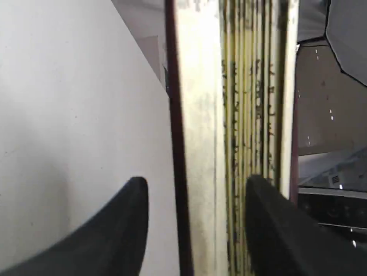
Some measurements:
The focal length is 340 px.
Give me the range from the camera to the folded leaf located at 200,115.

0.109m

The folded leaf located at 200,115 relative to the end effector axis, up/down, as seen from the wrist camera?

Up by 0.033m

